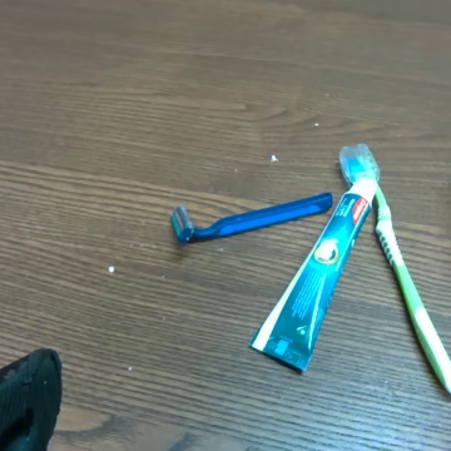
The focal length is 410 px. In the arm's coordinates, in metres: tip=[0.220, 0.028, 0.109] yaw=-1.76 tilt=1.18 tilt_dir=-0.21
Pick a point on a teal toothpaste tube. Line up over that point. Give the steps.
Teal toothpaste tube: pixel (317, 276)
Where the gripper would land: below the picture
Error right in the picture ≈ 0.039 m
Error up in the picture ≈ 0.101 m
Picture right, in the arm's axes = (cos(yaw), sin(yaw)) = (cos(-1.76), sin(-1.76)) = (-0.188, -0.982)
Picture up, in the arm's axes = (-sin(yaw), cos(yaw)) = (0.982, -0.188)
Move = error right × picture right + error up × picture up = 0.039 × (-0.188, -0.982) + 0.101 × (0.982, -0.188) = (0.092, -0.057) m
New position = tip + move = (0.220, 0.028) + (0.092, -0.057) = (0.312, -0.029) m
Distance to move = √(0.092² + (-0.057)²) = 0.108 m
Lined up already (within 0.02 m)? 0.108 ≥ 0.02, so no
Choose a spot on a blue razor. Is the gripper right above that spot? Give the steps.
Blue razor: pixel (251, 216)
Where the gripper would land: below the picture
Error right in the picture ≈ -0.002 m
Error up in the picture ≈ 0.154 m
Picture right, in the arm's axes = (cos(yaw), sin(yaw)) = (cos(-1.76), sin(-1.76)) = (-0.188, -0.982)
Picture up, in the arm's axes = (-sin(yaw), cos(yaw)) = (0.982, -0.188)
Move = error right × picture right + error up × picture up = -0.002 × (-0.188, -0.982) + 0.154 × (0.982, -0.188) = (0.152, -0.027) m
New position = tip + move = (0.220, 0.028) + (0.152, -0.027) = (0.372, 0.001) m
Distance to move = √(0.152² + (-0.027)²) = 0.154 m
Lined up (within 0.02 m)? 0.154 ≥ 0.02, so no
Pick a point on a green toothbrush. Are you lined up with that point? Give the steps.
Green toothbrush: pixel (401, 271)
Where the gripper would land: below the picture
Error right in the picture ≈ 0.096 m
Error up in the picture ≈ 0.114 m
Picture right, in the arm's axes = (cos(yaw), sin(yaw)) = (cos(-1.76), sin(-1.76)) = (-0.188, -0.982)
Picture up, in the arm's axes = (-sin(yaw), cos(yaw)) = (0.982, -0.188)
Move = error right × picture right + error up × picture up = 0.096 × (-0.188, -0.982) + 0.114 × (0.982, -0.188) = (0.094, -0.116) m
New position = tip + move = (0.220, 0.028) + (0.094, -0.116) = (0.314, -0.088) m
Distance to move = √(0.094² + (-0.116)²) = 0.149 m
Lined up (within 0.02 m)? 0.149 ≥ 0.02, so no
